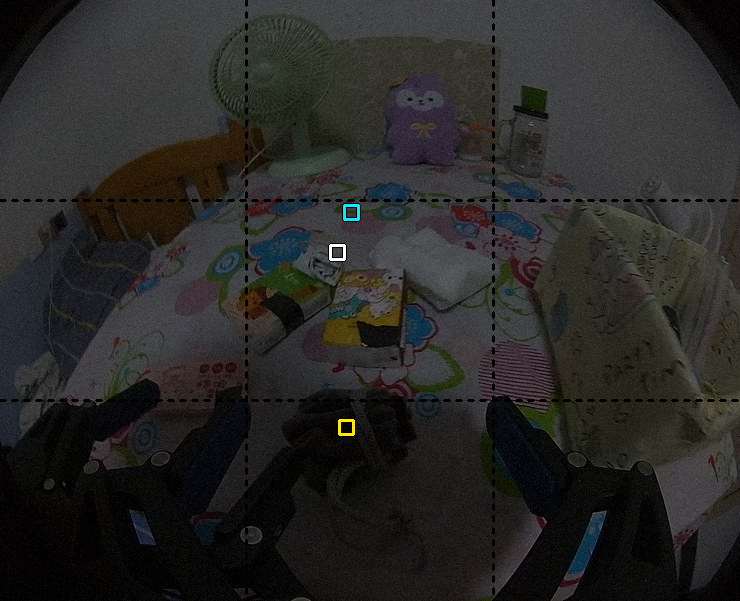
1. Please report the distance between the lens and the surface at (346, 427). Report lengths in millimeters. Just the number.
123
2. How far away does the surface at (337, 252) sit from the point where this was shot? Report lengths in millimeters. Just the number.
244
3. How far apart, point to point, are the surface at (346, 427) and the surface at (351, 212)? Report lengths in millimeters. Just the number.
279
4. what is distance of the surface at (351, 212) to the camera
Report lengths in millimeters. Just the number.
337
